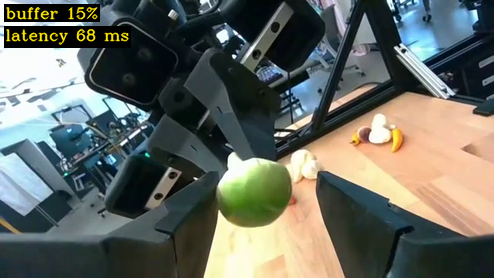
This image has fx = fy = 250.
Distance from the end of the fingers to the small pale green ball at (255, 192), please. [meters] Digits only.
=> 0.021
